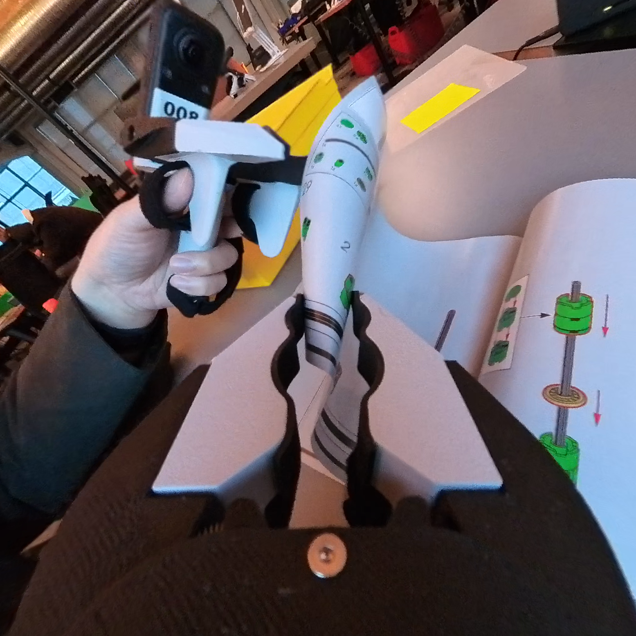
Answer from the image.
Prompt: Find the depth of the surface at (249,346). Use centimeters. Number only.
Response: 10.2

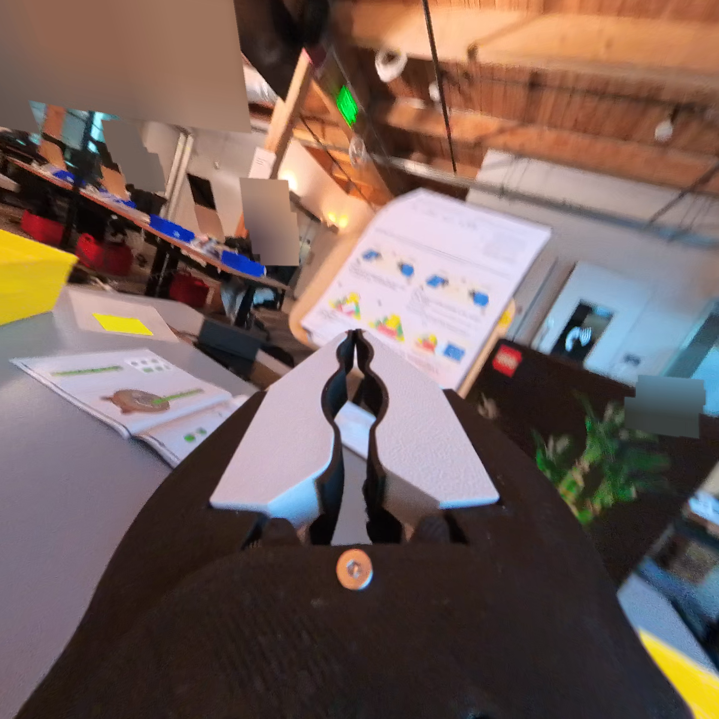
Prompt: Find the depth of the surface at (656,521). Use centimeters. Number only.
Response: 21.8

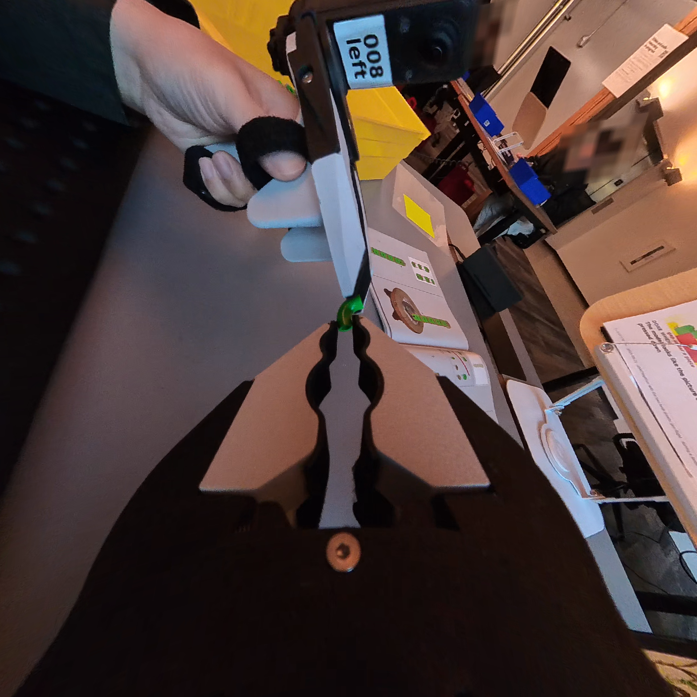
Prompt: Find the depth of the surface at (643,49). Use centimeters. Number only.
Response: 235.9

